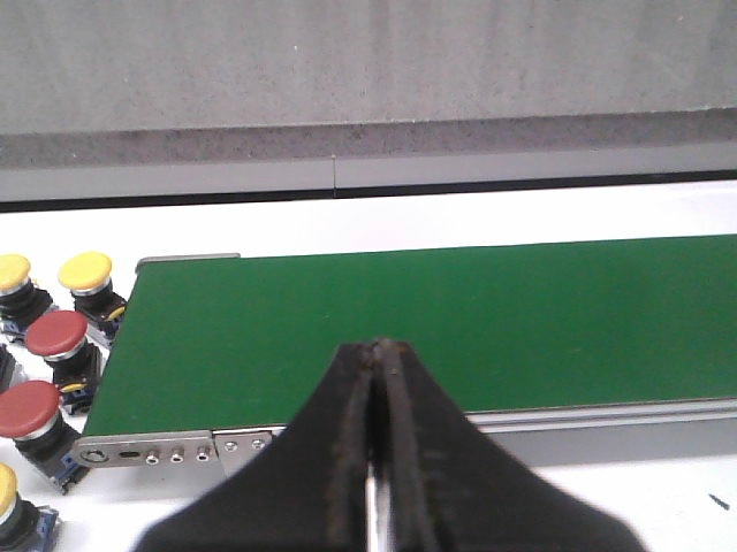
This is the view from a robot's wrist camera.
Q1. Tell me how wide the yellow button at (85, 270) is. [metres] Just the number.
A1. 0.038

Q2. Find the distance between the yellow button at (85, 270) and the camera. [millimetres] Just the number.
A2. 425

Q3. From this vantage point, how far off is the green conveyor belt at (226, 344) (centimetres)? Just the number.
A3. 38.0

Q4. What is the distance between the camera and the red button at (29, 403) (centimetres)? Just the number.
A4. 33.9

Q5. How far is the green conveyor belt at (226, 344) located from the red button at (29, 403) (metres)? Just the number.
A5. 0.117

